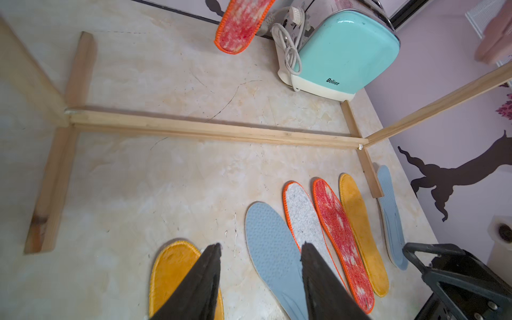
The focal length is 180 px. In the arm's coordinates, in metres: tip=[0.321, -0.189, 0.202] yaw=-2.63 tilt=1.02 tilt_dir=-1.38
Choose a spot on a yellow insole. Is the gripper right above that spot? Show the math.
Yellow insole: at (176, 259)
Where the gripper would land: (196, 252)
Offset right in the picture ≈ -0.025 m
Offset up in the picture ≈ -0.007 m
Picture right, in the arm's axes = (cos(yaw), sin(yaw)) = (cos(-2.63), sin(-2.63)) = (-0.872, -0.490)
Picture up, in the arm's axes = (-sin(yaw), cos(yaw)) = (0.490, -0.872)
Move = offset right × picture right + offset up × picture up = -0.025 × (-0.872, -0.490) + (-0.007) × (0.490, -0.872) = (0.018, 0.018) m
Goal = tip + move = (0.321, -0.189) + (0.018, 0.018) = (0.339, -0.171) m
Distance to move = √(0.018² + 0.018²) = 0.025 m
Lined up (within 0.02 m)? 0.025 ≥ 0.02, so no
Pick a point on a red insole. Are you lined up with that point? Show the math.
Red insole: at (333, 218)
Where the gripper would land: (196, 252)
Offset right in the picture ≈ 0.268 m
Offset up in the picture ≈ 0.058 m
Picture right, in the arm's axes = (cos(yaw), sin(yaw)) = (cos(-2.63), sin(-2.63)) = (-0.872, -0.490)
Picture up, in the arm's axes = (-sin(yaw), cos(yaw)) = (0.490, -0.872)
Move = offset right × picture right + offset up × picture up = 0.268 × (-0.872, -0.490) + 0.058 × (0.490, -0.872) = (-0.205, -0.182) m
Goal = tip + move = (0.321, -0.189) + (-0.205, -0.182) = (0.116, -0.371) m
Distance to move = √((-0.205)² + (-0.182)²) = 0.274 m
Lined up (within 0.02 m)? 0.274 ≥ 0.02, so no
